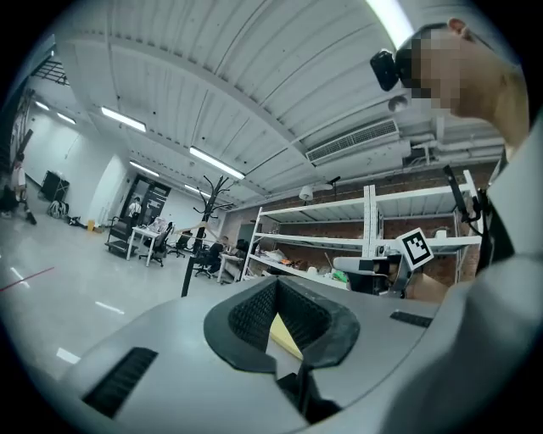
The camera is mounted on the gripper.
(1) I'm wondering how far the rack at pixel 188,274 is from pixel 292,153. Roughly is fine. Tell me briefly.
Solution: About 2.3 meters, straight-line.
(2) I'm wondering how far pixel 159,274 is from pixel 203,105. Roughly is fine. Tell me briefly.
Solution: About 3.3 meters, straight-line.
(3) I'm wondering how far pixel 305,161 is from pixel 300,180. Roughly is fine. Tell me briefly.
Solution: About 0.9 meters, straight-line.
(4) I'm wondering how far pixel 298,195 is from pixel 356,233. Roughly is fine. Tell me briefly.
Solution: About 1.6 meters, straight-line.
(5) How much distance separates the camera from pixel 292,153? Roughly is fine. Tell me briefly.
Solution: 2.1 meters.
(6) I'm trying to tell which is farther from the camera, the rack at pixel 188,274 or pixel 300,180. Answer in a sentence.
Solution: Pixel 300,180 lies farther out.
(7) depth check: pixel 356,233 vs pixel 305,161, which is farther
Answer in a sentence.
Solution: Pixel 305,161 is deeper.
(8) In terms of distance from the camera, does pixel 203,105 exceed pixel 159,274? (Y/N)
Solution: N
